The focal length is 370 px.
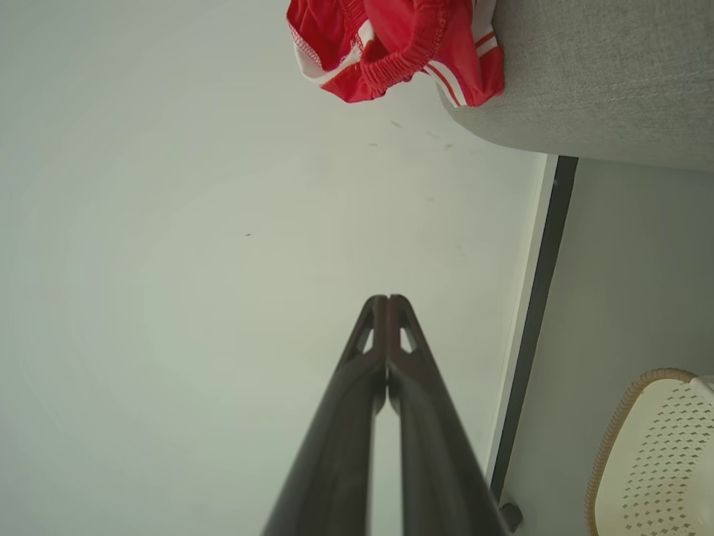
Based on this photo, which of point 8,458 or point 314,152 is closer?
point 314,152

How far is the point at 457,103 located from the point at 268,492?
0.94m

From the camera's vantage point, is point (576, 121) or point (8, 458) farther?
point (8, 458)

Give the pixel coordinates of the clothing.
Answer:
(393, 44)

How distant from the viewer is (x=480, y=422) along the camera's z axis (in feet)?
2.77

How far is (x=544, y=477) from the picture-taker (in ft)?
2.43

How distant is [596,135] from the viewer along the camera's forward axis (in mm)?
232

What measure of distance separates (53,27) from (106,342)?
1.640 ft

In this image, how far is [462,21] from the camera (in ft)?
0.72

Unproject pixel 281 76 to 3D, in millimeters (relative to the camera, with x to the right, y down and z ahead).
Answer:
(-110, -284, 579)

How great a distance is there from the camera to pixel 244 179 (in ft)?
2.06

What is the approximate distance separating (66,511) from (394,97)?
3.782 feet

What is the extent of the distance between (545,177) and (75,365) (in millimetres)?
947

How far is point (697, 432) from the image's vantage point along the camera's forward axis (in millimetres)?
373

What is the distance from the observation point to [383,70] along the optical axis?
9.13 inches

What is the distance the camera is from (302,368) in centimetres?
75.9

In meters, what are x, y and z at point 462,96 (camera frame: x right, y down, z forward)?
(0.085, -0.138, 0.295)

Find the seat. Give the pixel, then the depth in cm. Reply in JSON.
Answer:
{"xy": [670, 82], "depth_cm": 14.6}

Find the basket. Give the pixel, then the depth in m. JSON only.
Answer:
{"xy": [662, 447], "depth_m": 0.381}

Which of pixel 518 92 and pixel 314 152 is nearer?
pixel 518 92
